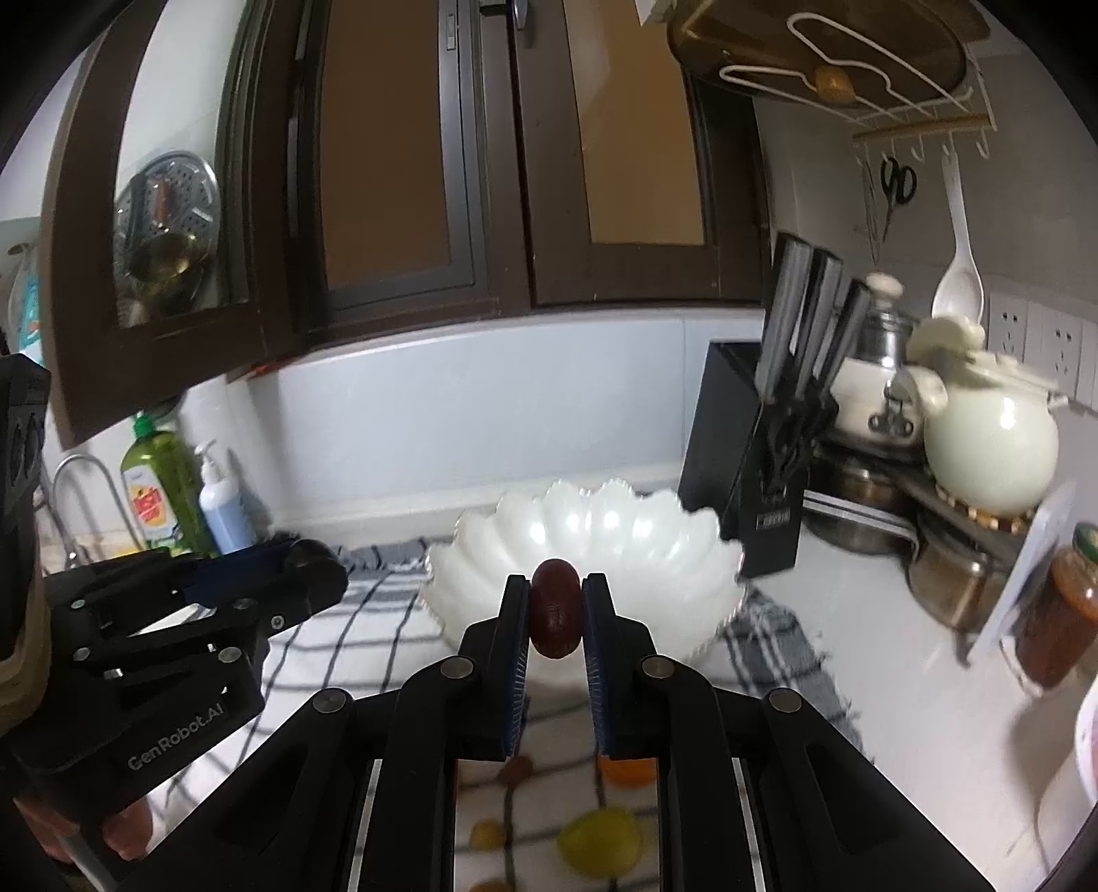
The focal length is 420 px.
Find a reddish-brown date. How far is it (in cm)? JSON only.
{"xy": [556, 608], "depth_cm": 11.3}
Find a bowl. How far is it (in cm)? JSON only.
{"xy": [618, 536], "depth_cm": 45.8}
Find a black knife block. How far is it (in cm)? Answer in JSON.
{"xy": [755, 439], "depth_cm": 33.3}
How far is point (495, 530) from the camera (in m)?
0.45
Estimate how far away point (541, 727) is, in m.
0.27
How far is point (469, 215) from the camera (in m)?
0.52
